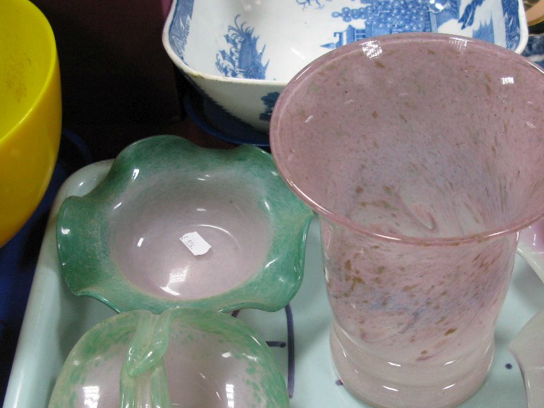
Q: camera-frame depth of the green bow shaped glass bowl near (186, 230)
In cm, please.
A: About 63.5 centimeters.
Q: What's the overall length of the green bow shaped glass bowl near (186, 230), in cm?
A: About 15.9 centimeters.
